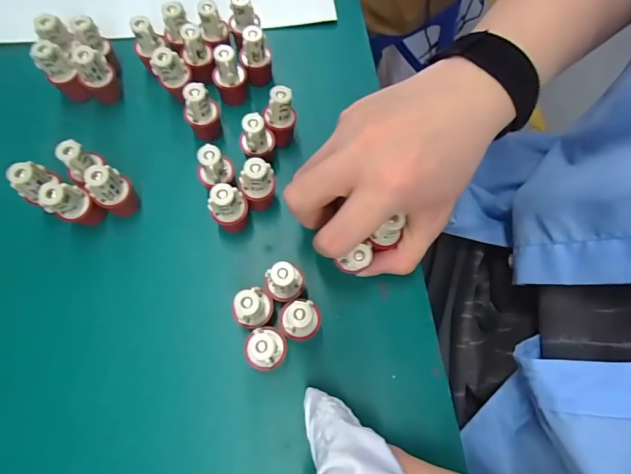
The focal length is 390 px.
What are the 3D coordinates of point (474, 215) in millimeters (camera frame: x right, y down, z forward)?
(143, -19, 349)

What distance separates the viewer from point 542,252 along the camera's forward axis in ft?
0.85

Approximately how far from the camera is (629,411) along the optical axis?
185 millimetres

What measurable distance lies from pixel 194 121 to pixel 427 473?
247 mm

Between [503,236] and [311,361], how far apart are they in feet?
0.63

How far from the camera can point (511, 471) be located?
29.3 centimetres

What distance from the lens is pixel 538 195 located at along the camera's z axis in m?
0.27

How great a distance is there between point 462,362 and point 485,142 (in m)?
0.19

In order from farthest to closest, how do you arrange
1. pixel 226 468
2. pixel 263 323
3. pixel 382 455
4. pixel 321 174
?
pixel 226 468, pixel 263 323, pixel 321 174, pixel 382 455

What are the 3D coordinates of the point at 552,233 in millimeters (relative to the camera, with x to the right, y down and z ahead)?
(154, -3, 252)

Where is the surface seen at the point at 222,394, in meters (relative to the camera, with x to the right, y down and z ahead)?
(-0.115, 0.194, 0.479)

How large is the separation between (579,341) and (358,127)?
0.622 feet

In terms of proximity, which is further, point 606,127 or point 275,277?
point 606,127

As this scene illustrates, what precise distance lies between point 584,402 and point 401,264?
115 millimetres

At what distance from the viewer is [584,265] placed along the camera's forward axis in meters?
0.24

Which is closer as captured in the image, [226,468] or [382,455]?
[382,455]

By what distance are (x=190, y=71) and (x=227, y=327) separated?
34.8 centimetres

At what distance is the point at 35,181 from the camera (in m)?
0.23

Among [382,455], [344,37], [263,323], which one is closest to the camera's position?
[382,455]

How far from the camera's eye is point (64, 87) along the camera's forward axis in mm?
278

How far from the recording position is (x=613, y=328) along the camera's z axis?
229 millimetres

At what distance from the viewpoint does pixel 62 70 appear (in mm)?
269
